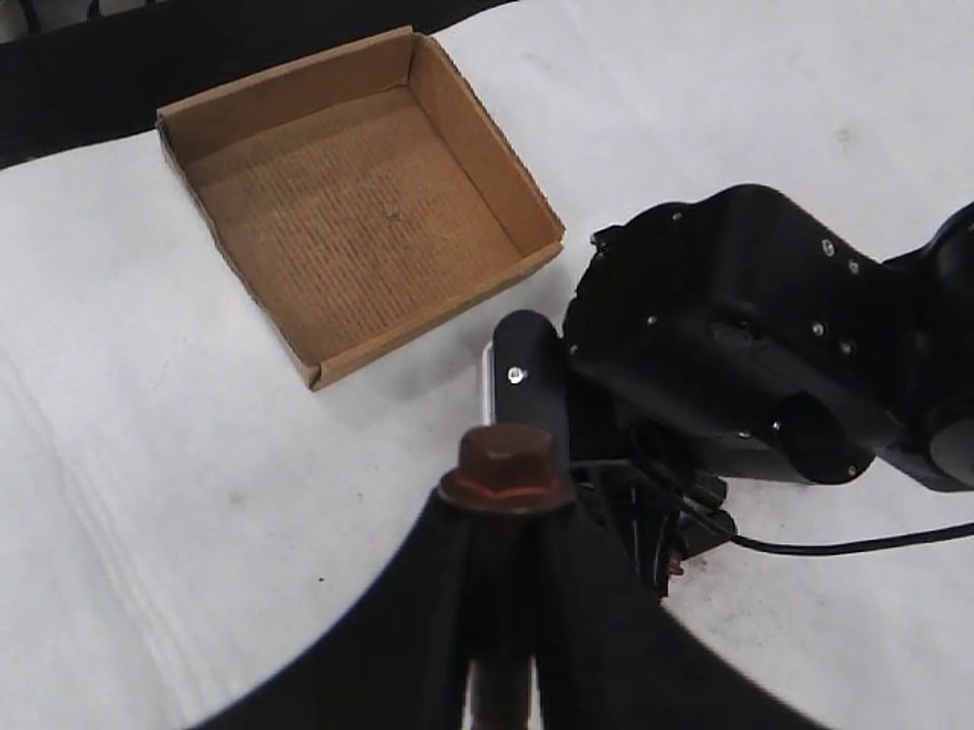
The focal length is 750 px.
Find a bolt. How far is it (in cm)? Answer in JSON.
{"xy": [509, 464], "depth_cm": 10.5}
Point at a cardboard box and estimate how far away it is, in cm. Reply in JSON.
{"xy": [359, 212], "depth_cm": 42.1}
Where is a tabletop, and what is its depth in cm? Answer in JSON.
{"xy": [181, 501], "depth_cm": 34.3}
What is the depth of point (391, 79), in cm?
45.0
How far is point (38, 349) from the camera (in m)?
0.347
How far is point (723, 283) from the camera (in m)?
0.208
